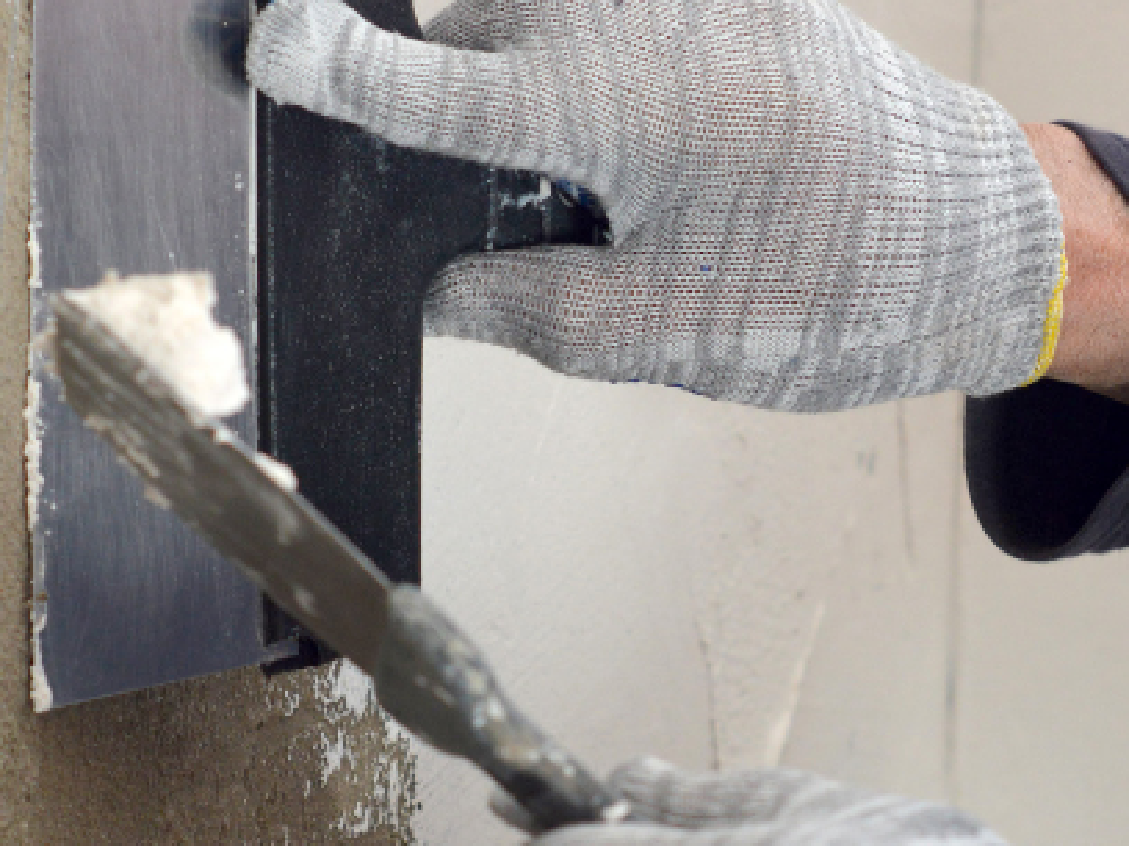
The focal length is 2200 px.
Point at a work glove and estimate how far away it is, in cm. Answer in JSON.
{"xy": [707, 178], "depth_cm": 51.5}
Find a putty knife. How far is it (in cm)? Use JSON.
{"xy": [178, 153], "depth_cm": 50.0}
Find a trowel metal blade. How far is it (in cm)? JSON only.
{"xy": [139, 95], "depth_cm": 49.4}
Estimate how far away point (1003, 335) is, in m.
0.55
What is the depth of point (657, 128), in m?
0.51
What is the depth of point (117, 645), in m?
0.50
